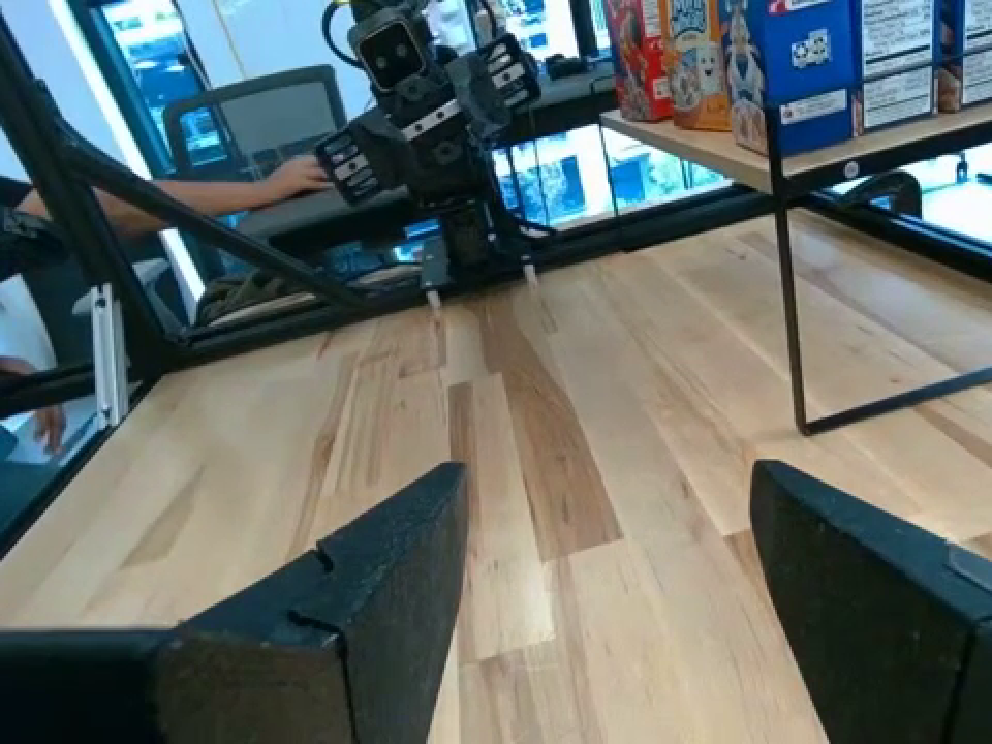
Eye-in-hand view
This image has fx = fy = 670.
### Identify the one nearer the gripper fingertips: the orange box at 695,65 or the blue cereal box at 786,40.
the blue cereal box

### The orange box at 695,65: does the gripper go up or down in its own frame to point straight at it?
up

